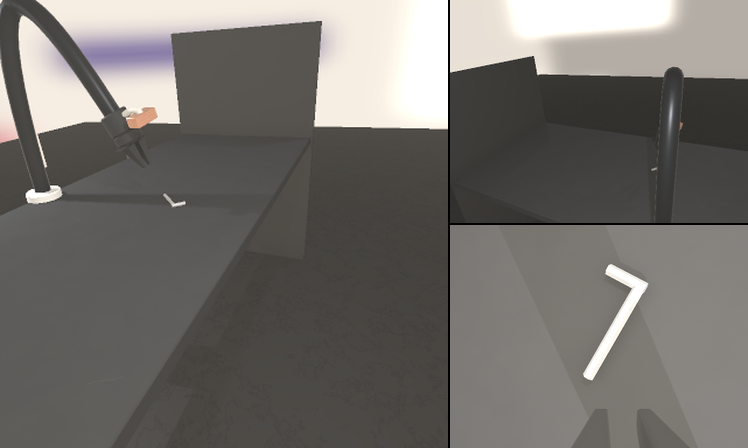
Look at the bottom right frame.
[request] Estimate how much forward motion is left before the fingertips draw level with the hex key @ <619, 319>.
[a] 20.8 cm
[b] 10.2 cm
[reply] b
